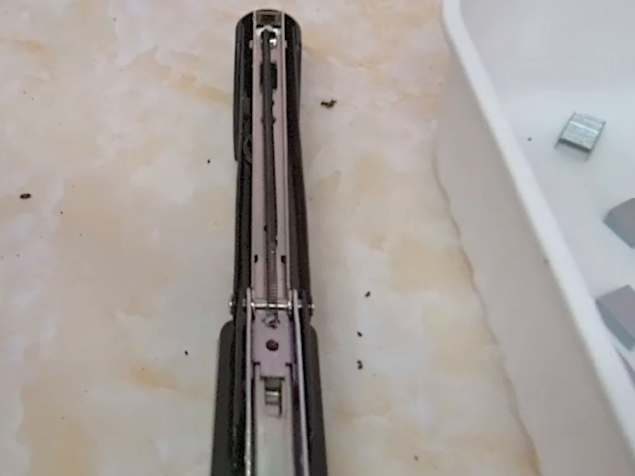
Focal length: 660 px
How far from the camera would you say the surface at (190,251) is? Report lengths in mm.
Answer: Looks like 240 mm.
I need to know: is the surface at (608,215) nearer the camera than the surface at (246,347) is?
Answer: No.
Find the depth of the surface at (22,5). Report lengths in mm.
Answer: 327 mm from the camera.
